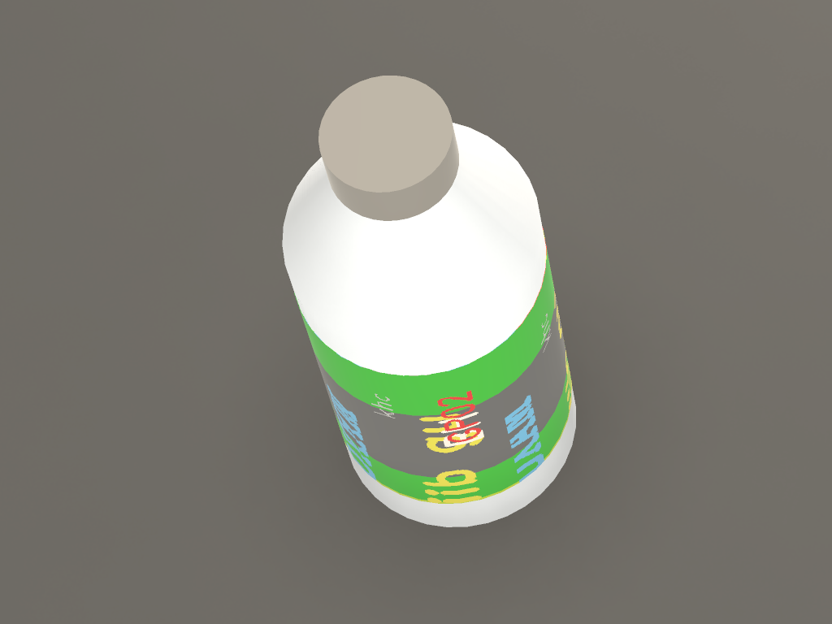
Find the real distance, not the image one, between the surface at column 457, row 262 and the bottle at column 431, row 307. Use centimetres. Just the number.
1.2
how much behind the surface at column 457, row 262 is the surface at column 261, row 214
Use centimetres. Just the number.
15.0
How far away does the bottle at column 431, row 307 sit from the point where this was shot? Use centimetres. Just the number.
75.8
